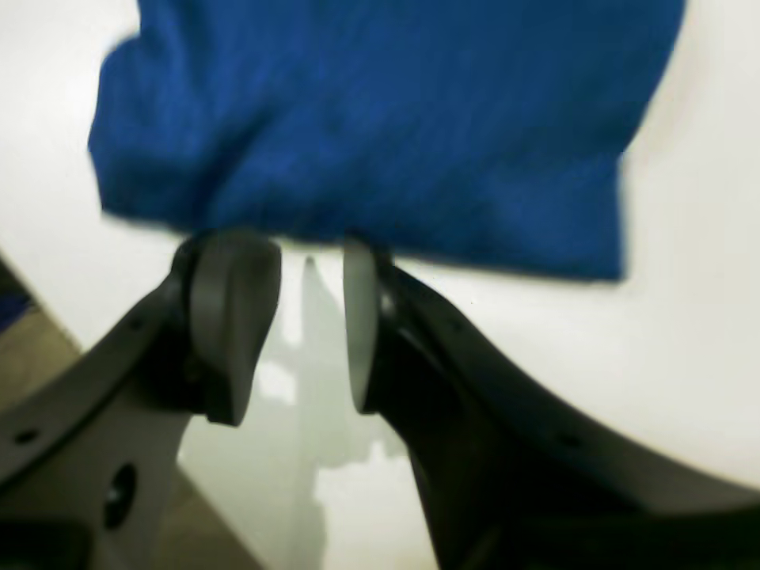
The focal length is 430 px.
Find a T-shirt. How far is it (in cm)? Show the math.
Location: (382, 119)
Opposite edges: (101, 75), (630, 140)
Apparent span = sqrt((630 - 101)**2 + (140 - 75)**2) = 533 px
Actual span ~ 21.5 cm
Distance from the camera = focal length * actual span / apparent span = 430 * 21.5 / 533 = 17.3 cm
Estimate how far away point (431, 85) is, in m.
0.172
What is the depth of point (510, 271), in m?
0.182
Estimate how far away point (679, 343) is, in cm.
18.2
